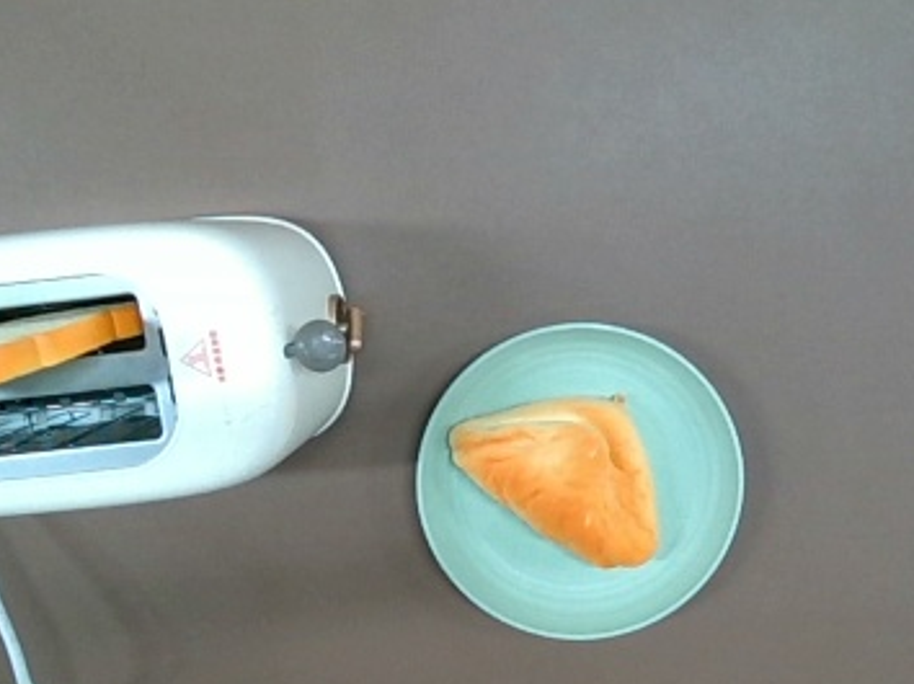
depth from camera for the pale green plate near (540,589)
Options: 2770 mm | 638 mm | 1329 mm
638 mm
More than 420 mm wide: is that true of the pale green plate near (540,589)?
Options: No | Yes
No
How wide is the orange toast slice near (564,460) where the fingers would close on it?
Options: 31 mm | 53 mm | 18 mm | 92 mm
92 mm
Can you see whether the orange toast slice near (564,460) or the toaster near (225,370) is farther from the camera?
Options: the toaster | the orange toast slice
the orange toast slice
